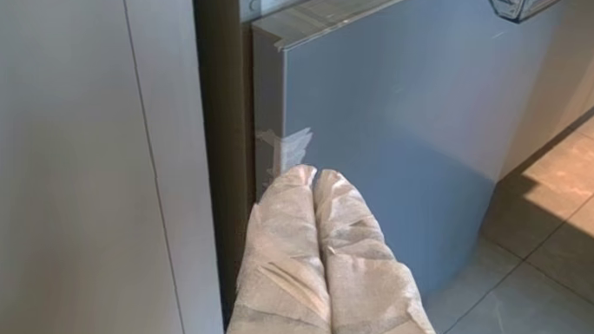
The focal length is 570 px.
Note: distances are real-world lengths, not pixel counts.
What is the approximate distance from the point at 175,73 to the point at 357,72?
186mm

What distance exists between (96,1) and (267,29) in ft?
0.495

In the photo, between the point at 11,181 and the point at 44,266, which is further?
the point at 44,266

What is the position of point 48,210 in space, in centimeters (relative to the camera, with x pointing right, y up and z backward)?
(-22.3, -3.8, -49.8)

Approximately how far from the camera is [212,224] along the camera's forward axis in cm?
68.9

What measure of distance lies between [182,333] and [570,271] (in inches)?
38.76

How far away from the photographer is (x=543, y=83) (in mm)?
1272

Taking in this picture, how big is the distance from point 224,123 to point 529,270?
99.3 centimetres

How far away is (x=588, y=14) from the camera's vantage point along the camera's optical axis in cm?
126.4

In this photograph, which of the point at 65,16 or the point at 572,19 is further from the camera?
the point at 572,19

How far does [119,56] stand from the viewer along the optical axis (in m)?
0.478

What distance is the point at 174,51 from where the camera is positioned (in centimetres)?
52.0

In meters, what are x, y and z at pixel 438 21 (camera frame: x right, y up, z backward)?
(0.156, 0.163, -0.670)

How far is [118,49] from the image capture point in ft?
1.559

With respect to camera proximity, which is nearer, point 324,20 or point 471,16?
point 324,20

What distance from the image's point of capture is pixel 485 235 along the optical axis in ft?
4.656

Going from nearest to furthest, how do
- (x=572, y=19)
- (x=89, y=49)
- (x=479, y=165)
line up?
(x=89, y=49), (x=479, y=165), (x=572, y=19)

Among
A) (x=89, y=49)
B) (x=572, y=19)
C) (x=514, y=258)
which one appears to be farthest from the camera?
(x=514, y=258)

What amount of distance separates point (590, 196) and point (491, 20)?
3.193 ft

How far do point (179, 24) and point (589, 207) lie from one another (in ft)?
4.412

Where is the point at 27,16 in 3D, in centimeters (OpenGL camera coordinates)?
(-19.2, 10.7, -40.5)

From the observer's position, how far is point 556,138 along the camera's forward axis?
1.728 metres

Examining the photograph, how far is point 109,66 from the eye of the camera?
1.559 feet
